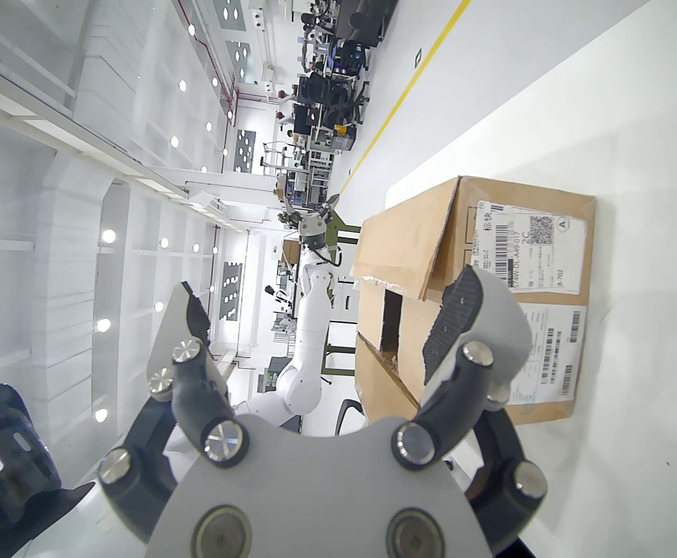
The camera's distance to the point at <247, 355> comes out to 6.7 m.
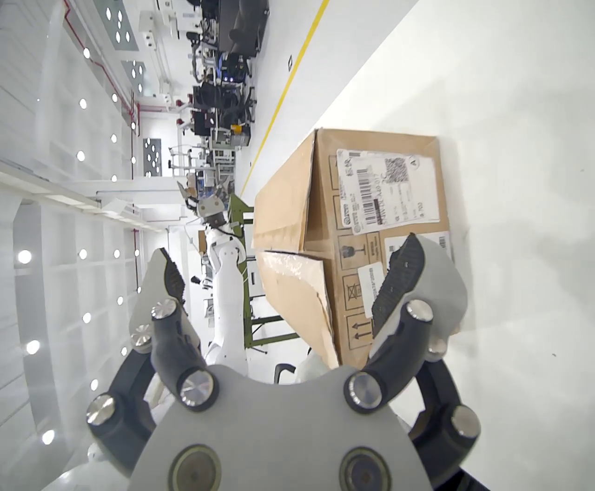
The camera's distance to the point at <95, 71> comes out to 4.7 m.
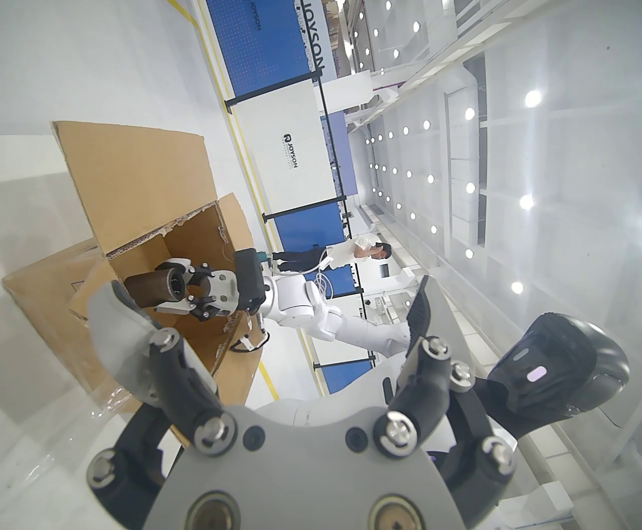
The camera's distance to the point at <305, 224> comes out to 3.3 m.
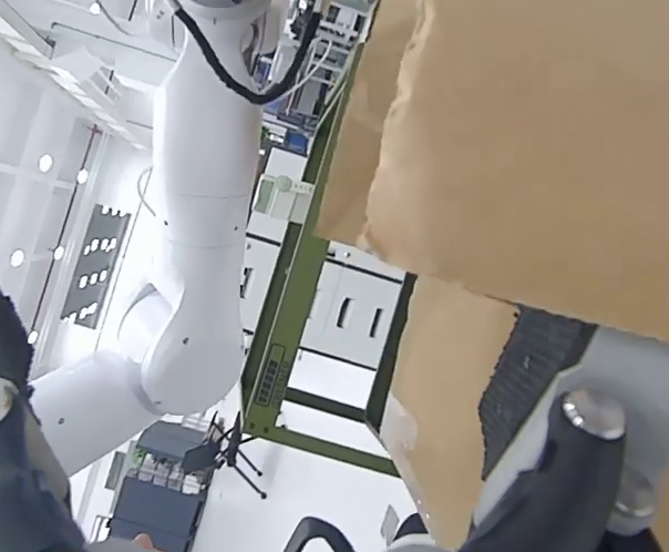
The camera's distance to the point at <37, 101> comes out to 5.6 m.
